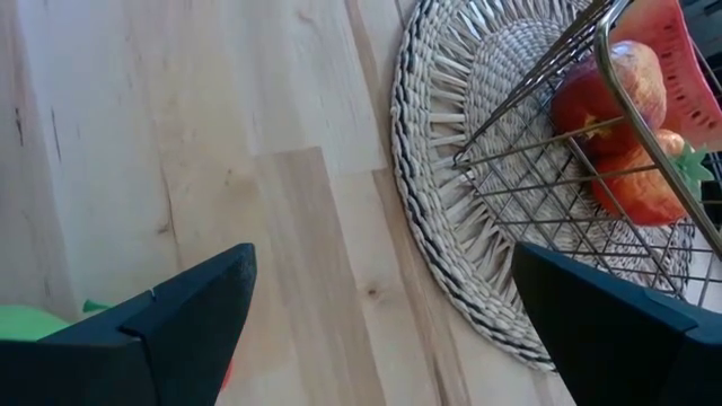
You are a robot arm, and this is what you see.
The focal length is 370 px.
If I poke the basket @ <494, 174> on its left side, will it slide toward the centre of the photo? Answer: No.
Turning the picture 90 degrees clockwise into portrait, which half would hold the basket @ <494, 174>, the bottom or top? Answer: Bottom.
